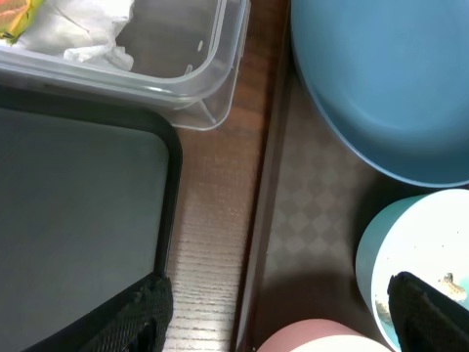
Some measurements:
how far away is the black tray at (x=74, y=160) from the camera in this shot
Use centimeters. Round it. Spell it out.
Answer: nineteen centimetres
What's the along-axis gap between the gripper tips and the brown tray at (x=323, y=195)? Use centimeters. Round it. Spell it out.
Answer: thirteen centimetres
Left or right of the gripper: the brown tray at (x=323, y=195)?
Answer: right
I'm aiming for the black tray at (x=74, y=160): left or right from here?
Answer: left
